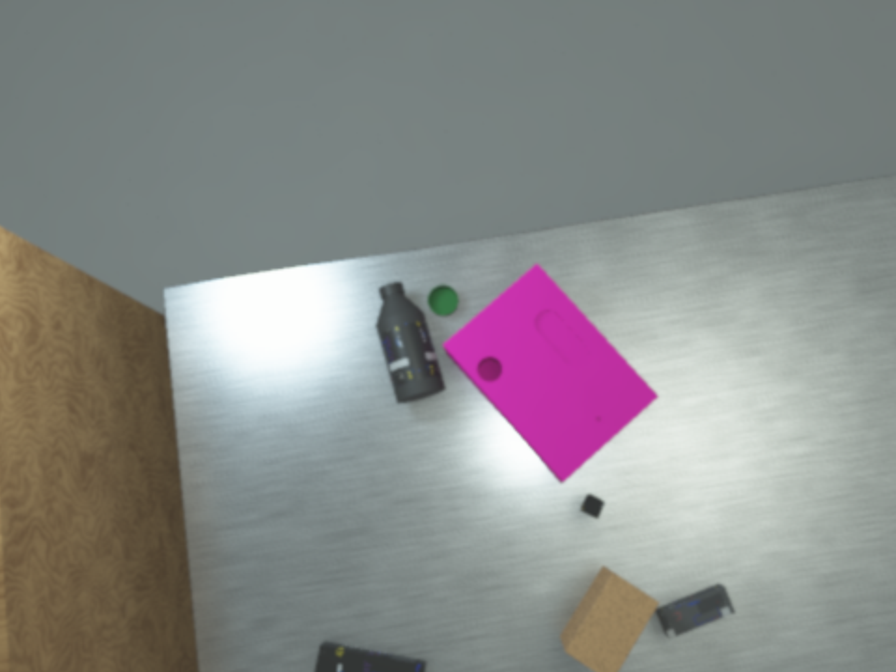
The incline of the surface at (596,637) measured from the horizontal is 0 degrees.
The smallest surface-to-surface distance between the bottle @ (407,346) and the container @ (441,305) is 1.2cm.
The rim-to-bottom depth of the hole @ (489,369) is 3.0cm.
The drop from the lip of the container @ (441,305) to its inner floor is 1.3cm.
